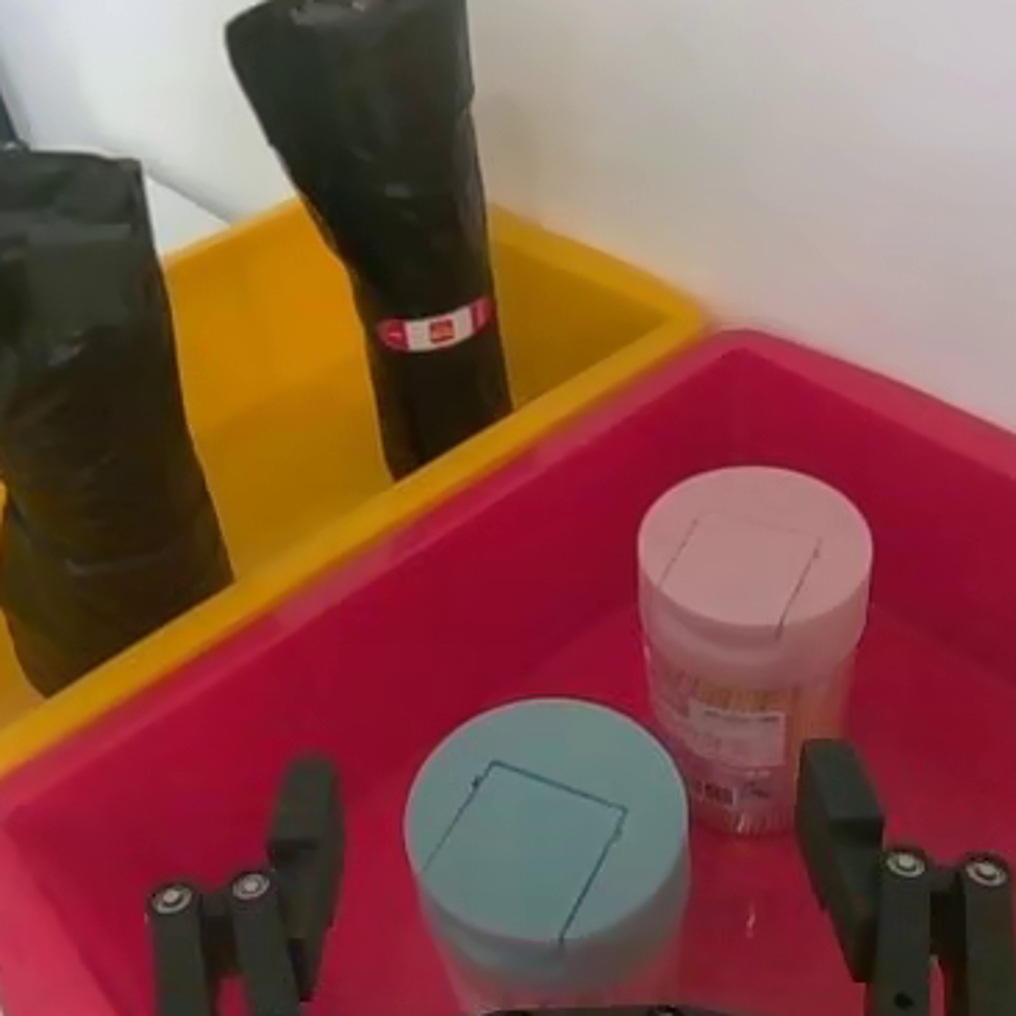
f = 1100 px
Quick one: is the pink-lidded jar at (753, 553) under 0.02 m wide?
Nope
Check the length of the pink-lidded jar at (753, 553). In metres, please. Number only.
0.090
